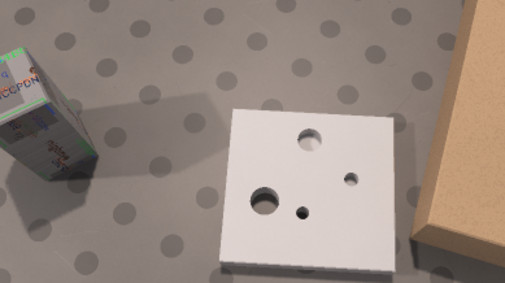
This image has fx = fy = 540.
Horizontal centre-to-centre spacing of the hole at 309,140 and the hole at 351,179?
2.8 cm
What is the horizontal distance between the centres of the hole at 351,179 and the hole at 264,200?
4.2 cm
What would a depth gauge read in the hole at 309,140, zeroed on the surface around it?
0.6 cm
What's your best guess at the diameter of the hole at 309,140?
1.2 cm
